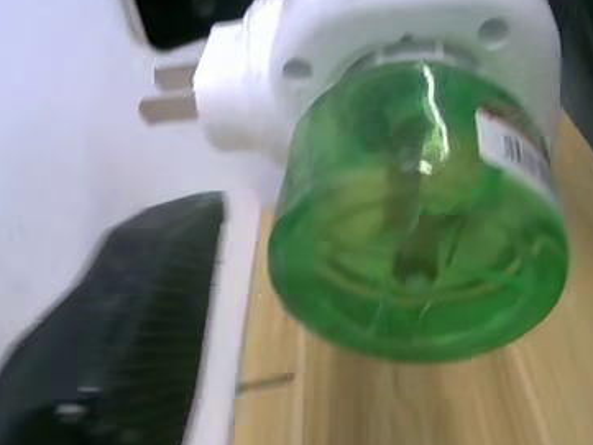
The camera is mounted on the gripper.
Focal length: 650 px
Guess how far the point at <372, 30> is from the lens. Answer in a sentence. From where the picture was taken, the point at <372, 30> is about 4.3 in away.
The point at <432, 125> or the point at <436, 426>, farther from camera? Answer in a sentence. Of the point at <432, 125> and the point at <436, 426>, the one with the larger depth is the point at <436, 426>.
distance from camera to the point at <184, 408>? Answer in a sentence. From the viewpoint of this photo, the point at <184, 408> is 3.2 in away.
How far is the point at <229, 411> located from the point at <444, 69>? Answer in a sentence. The point at <229, 411> and the point at <444, 69> sit about 15.1 in from each other.
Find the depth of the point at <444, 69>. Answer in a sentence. The estimated depth of the point at <444, 69> from the camera is 4.0 in.
